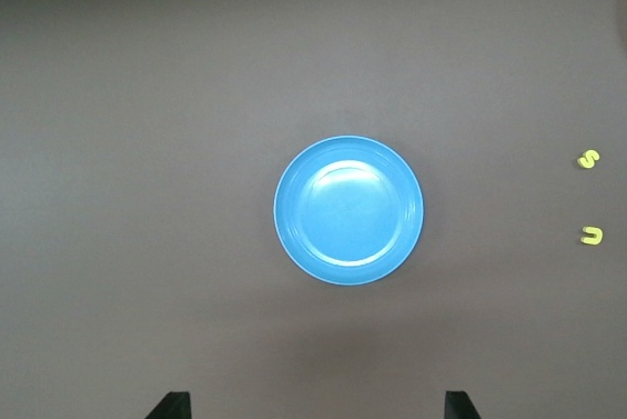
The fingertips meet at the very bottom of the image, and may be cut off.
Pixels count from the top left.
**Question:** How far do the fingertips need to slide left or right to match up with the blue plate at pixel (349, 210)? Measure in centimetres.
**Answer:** 1.3 cm to the right

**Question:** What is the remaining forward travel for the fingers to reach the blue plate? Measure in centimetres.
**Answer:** 42.8 cm

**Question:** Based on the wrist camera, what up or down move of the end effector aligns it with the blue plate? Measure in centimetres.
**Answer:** 6.2 cm up

